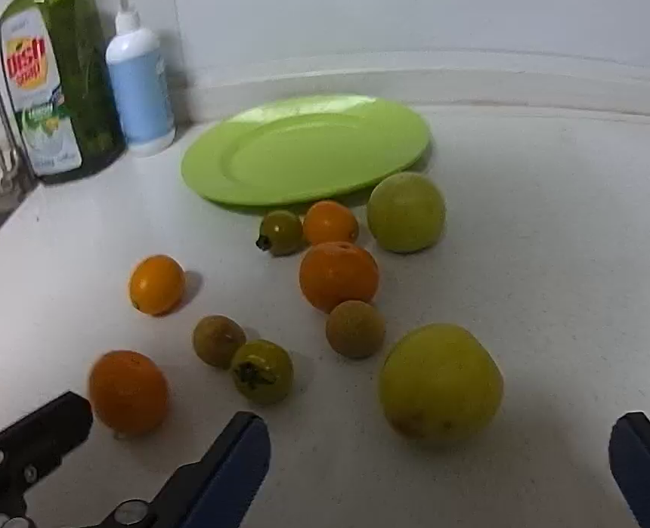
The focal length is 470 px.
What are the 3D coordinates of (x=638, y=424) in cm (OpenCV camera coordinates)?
(6.7, 3.6, 8.1)

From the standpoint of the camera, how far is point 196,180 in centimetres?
37.5

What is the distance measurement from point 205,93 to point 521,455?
499 millimetres

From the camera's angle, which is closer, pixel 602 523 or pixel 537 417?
pixel 602 523

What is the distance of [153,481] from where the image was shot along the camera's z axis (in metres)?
0.190

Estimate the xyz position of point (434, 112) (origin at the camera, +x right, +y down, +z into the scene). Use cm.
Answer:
(11.3, -16.6, 48.0)

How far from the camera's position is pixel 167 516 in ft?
0.237

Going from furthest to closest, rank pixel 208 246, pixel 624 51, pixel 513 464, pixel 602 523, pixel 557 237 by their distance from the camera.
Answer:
pixel 624 51 > pixel 208 246 > pixel 557 237 > pixel 513 464 > pixel 602 523

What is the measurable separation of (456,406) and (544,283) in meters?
0.133

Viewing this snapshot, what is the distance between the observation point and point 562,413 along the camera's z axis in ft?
0.609

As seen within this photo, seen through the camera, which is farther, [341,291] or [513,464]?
[341,291]

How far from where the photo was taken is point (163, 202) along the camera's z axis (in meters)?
0.391

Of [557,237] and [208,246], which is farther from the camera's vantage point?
[208,246]

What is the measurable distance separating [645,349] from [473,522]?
0.448ft

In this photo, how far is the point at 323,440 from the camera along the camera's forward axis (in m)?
0.197

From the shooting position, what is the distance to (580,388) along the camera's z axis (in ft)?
0.635

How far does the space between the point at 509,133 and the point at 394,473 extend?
365 mm

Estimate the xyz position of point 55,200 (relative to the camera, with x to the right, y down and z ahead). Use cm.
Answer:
(-29.7, -6.9, 44.2)

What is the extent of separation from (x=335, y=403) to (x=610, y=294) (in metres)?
0.173

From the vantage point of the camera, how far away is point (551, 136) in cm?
41.6

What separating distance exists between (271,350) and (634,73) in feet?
1.749

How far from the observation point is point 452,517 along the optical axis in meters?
0.159

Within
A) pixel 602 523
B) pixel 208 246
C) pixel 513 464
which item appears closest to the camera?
pixel 602 523
